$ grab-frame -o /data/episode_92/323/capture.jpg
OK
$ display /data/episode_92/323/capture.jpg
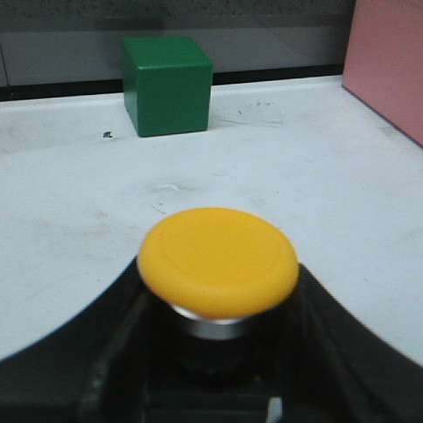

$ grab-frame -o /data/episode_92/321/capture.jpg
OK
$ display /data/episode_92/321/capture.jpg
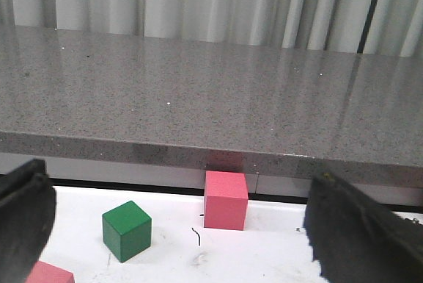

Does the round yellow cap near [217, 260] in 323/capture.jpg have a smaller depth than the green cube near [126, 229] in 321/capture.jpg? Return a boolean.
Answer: True
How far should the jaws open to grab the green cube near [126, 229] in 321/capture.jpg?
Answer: Approximately 75 mm
